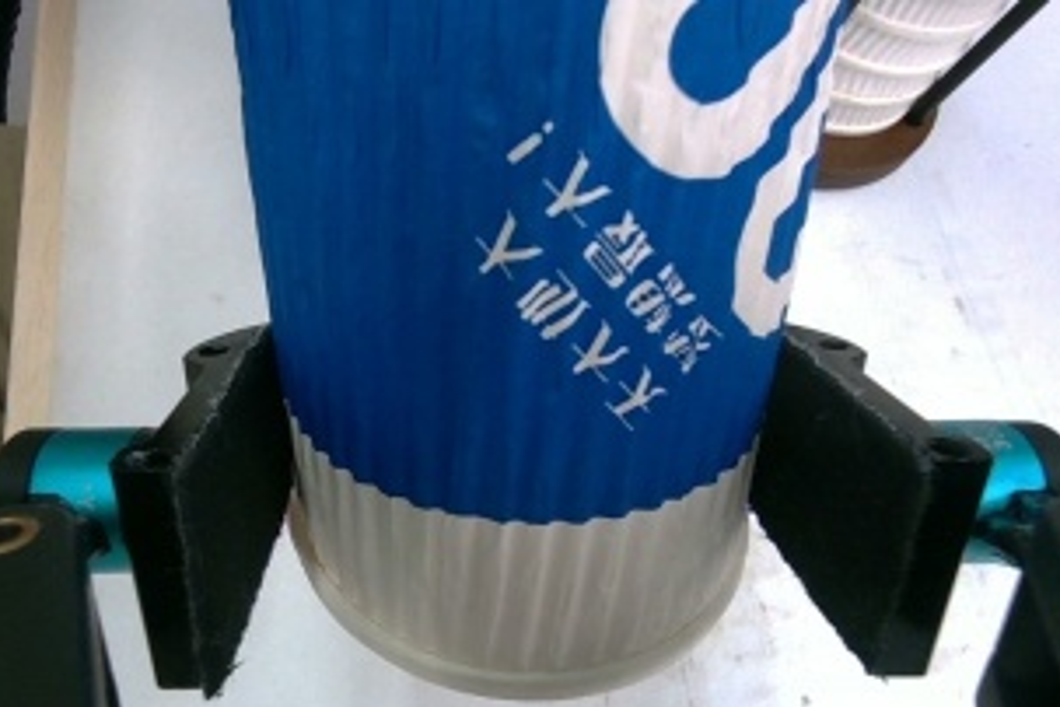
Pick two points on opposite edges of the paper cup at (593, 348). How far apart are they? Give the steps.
Real size ~ 5.8 cm
Opposite edges: (278, 348), (774, 348)
Size in the image = 774 - 278 = 496 px
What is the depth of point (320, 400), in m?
0.089
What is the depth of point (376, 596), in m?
0.099
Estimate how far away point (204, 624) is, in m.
0.082
